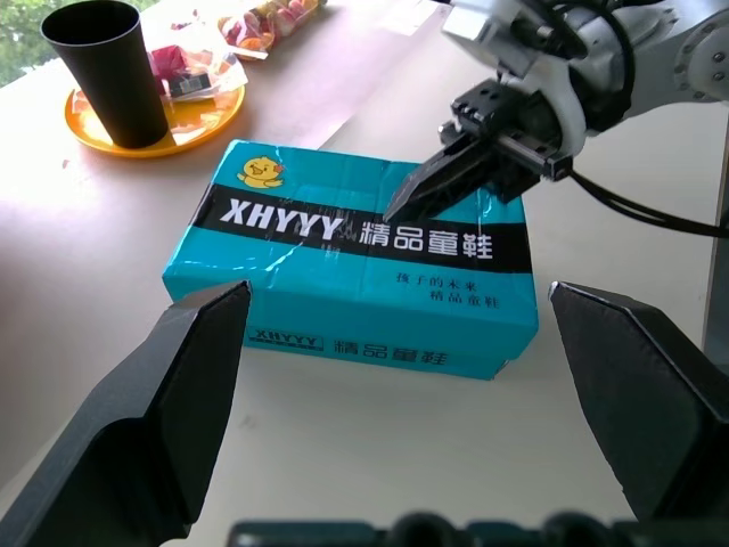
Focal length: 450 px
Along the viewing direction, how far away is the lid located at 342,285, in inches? Looks like 10.8 inches.
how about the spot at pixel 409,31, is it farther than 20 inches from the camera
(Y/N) Y
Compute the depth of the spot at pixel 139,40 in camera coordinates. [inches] About 15.4 inches.
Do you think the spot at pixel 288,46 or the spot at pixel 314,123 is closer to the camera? The spot at pixel 314,123, I think.
